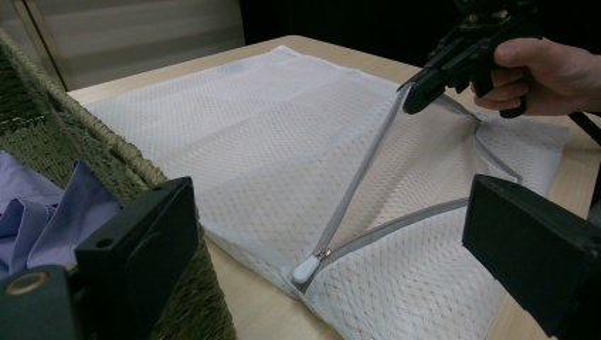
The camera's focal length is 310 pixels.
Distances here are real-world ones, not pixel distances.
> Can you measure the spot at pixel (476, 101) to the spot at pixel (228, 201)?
272 mm
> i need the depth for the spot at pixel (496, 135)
364 mm
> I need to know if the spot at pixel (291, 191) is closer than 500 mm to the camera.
Yes
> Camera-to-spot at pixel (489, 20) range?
271 mm
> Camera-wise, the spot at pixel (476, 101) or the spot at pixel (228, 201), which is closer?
The spot at pixel (228, 201)
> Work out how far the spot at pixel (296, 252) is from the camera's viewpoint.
228 mm
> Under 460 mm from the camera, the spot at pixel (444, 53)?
Yes
